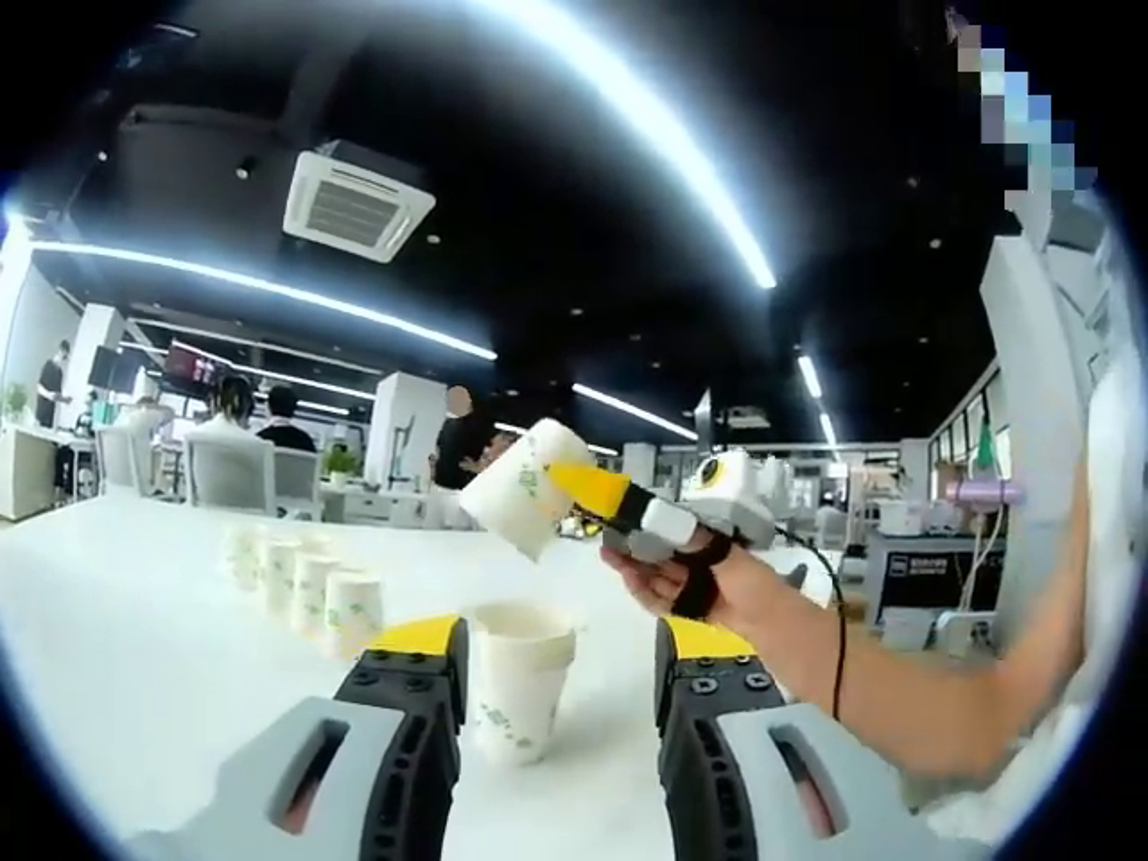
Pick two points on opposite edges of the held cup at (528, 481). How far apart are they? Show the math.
Physical size ≈ 8.3 cm
Edge pixels: (496, 534), (563, 426)
Apparent size = √((563 - 496)² + (534 - 426)²) = 127 px
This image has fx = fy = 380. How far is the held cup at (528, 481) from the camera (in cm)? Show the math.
Distance = focal length × physical size / apparent size = 380 × 8.3 / 127 = 24.8 cm
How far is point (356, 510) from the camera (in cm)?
235.9
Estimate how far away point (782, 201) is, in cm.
166.8
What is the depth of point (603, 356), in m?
4.22
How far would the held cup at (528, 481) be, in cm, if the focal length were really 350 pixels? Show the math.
Distance = focal length × physical size / apparent size = 350 × 8.3 / 127 = 22.9 cm
